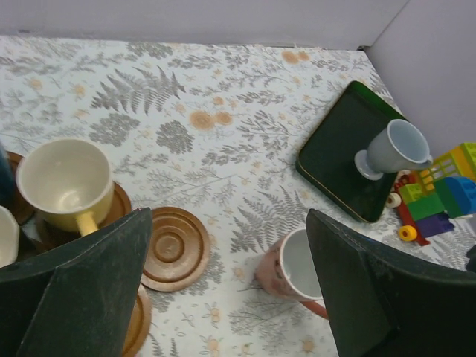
Prompt: In a straight line, how far is the pale yellow cup near [65, 176] from the fingertips?
a) 25.1 cm
b) 54.8 cm
Response: a

